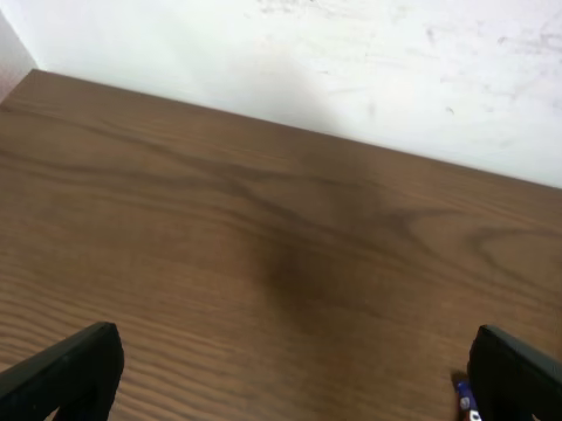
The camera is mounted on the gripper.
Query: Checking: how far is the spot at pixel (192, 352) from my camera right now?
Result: Approx. 35.1 cm
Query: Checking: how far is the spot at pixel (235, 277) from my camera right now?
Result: Approx. 38.7 cm
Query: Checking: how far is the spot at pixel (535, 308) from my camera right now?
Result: Approx. 37.2 cm
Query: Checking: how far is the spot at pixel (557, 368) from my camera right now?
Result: Approx. 6.8 cm
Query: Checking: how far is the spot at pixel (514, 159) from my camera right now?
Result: Approx. 46.7 cm
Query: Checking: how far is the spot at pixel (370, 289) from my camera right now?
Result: Approx. 38.2 cm
